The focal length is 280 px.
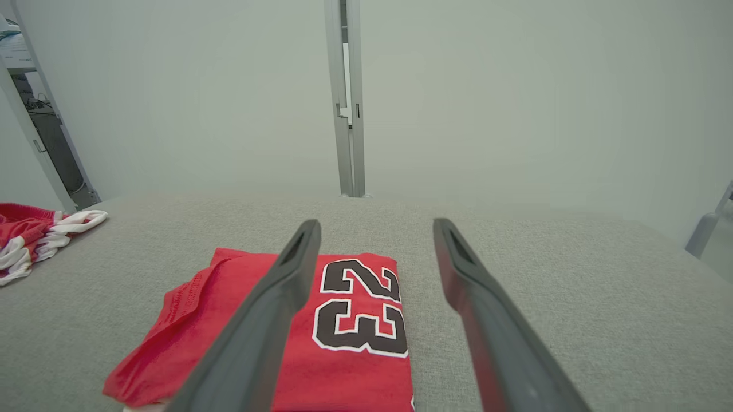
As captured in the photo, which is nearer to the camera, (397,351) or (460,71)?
(397,351)

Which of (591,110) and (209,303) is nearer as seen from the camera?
(209,303)

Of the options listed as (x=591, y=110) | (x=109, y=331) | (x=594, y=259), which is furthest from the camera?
(x=591, y=110)

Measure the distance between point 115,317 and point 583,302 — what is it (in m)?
0.478

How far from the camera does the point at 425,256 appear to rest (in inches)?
13.70

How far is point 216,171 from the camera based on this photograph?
0.911 meters

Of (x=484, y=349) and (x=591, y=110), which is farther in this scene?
(x=591, y=110)

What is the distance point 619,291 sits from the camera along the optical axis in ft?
0.964

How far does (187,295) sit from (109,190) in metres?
1.132

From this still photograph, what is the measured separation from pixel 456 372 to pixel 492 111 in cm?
64.6

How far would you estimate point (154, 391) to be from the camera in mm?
192

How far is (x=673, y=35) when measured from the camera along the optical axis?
56.2 cm

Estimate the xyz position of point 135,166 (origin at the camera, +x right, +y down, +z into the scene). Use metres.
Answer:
(-0.802, -0.136, 0.960)

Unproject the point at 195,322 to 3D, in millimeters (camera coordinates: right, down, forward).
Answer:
(-142, 97, 231)

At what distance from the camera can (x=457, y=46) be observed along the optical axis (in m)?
0.651

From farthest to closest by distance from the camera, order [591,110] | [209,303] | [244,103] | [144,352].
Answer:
[244,103] → [591,110] → [209,303] → [144,352]

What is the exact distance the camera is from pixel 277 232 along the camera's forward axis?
0.407 metres

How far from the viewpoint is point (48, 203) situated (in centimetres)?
78.0

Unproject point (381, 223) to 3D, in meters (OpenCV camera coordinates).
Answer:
(0.023, 0.027, 0.424)

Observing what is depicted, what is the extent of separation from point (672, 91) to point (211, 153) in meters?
1.221

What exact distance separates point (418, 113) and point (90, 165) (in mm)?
1175

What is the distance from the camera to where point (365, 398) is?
0.190 m

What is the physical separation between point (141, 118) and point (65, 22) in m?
0.345
